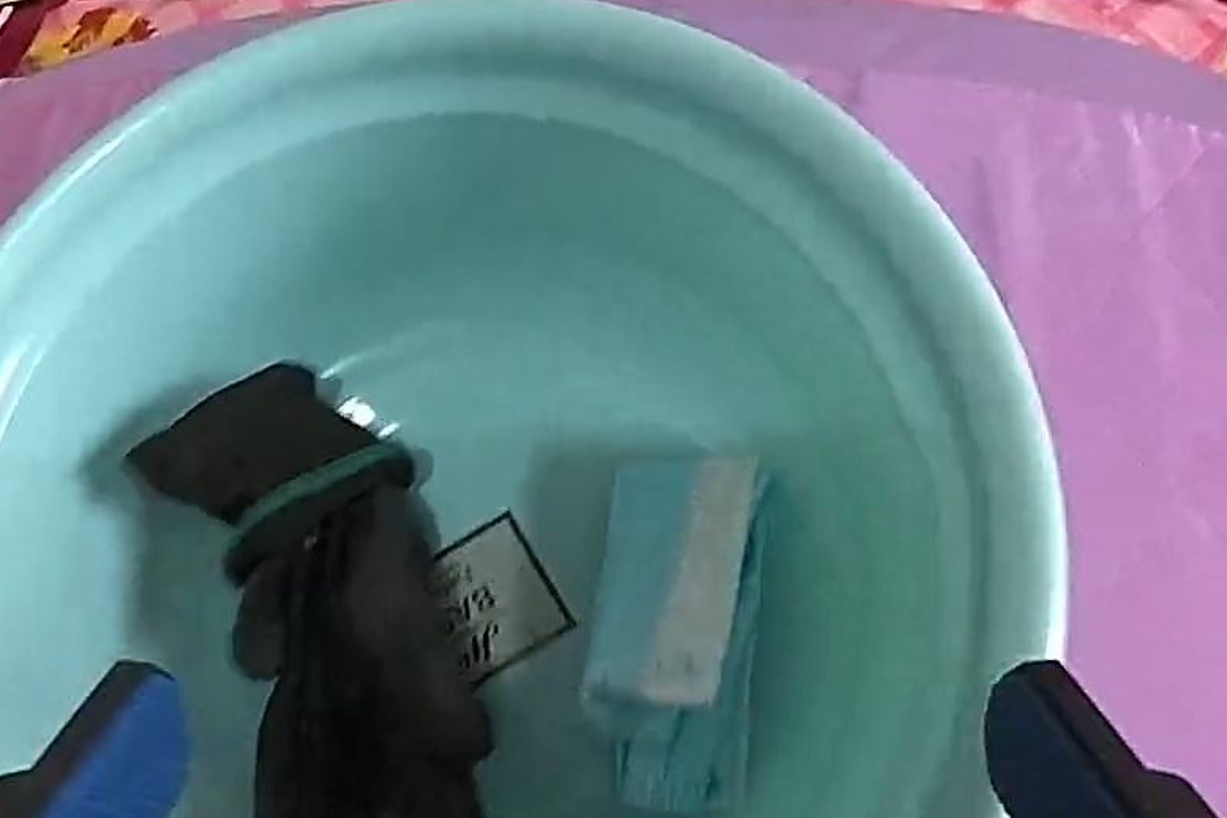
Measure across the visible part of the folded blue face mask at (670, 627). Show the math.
Actual size ≈ 9.4 cm
Opposite edges: (659, 814), (682, 456)
Apparent size = sqrt((682 - 659)^2 + (814 - 456)^2) = 359 px
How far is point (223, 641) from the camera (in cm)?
26.6
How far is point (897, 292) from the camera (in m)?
0.192
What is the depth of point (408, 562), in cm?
23.8
